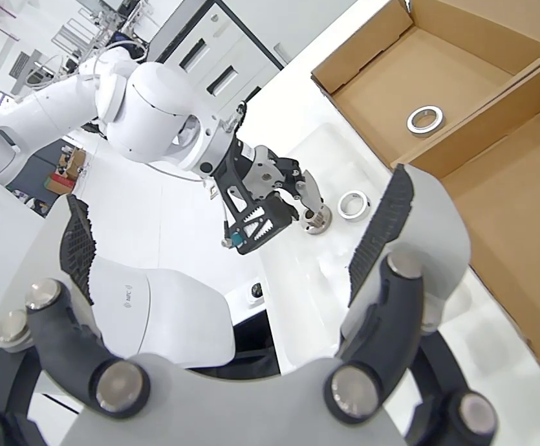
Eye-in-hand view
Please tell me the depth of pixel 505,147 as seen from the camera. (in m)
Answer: 0.397 metres
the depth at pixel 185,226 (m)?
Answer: 2.374 metres
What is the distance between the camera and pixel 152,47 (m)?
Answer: 1.071 metres
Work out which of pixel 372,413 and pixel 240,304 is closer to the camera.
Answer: pixel 372,413
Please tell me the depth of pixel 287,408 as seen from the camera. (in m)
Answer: 0.060 metres
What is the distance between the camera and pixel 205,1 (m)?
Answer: 0.828 metres
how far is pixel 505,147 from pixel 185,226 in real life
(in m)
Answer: 2.216 metres
